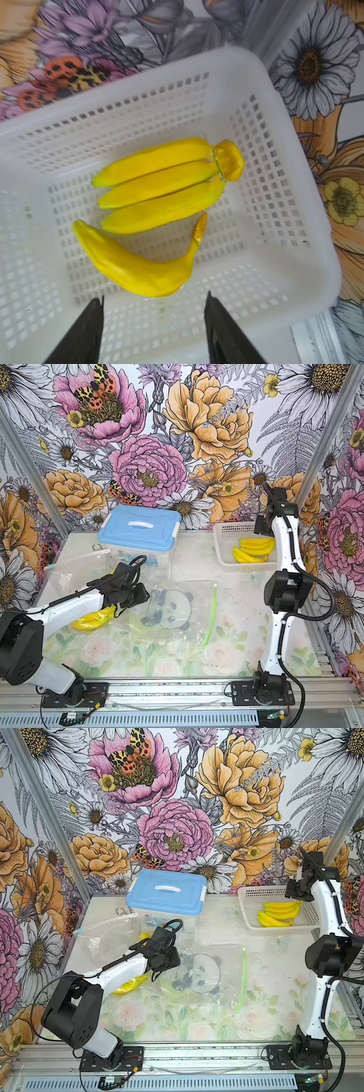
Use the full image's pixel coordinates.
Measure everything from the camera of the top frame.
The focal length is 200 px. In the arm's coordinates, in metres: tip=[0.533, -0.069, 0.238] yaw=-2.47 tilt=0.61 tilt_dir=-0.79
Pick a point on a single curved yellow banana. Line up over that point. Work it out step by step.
Single curved yellow banana: pixel (135, 267)
Going straight down, the gripper lands at: (165, 249)
Offset right in the picture ≈ -0.034 m
Offset up in the picture ≈ -0.014 m
Picture right, in the arm's axes = (cos(yaw), sin(yaw)) = (cos(-2.47), sin(-2.47)) = (-0.783, -0.622)
Picture up, in the arm's axes = (-sin(yaw), cos(yaw)) = (0.622, -0.783)
Move = offset right × picture right + offset up × picture up = -0.034 × (-0.783, -0.622) + (-0.014) × (0.622, -0.783) = (0.018, 0.032) m
Target = tip + move = (0.533, -0.069) + (0.018, 0.032) = (0.551, -0.037) m
Distance to move = √(0.018² + 0.032²) = 0.037 m
Already lined up (within 0.02 m)? 0.037 ≥ 0.02, so no
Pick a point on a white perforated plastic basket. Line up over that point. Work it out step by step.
White perforated plastic basket: pixel (152, 95)
Going straight down, the gripper lands at: (165, 249)
Offset right in the picture ≈ -0.014 m
Offset up in the picture ≈ 0.181 m
Picture right, in the arm's axes = (cos(yaw), sin(yaw)) = (cos(-2.47), sin(-2.47)) = (-0.783, -0.622)
Picture up, in the arm's axes = (-sin(yaw), cos(yaw)) = (0.622, -0.783)
Move = offset right × picture right + offset up × picture up = -0.014 × (-0.783, -0.622) + 0.181 × (0.622, -0.783) = (0.124, -0.133) m
Target = tip + move = (0.533, -0.069) + (0.124, -0.133) = (0.657, -0.202) m
Distance to move = √(0.124² + (-0.133)²) = 0.182 m
Already lined up (within 0.02 m)? 0.182 ≥ 0.02, so no
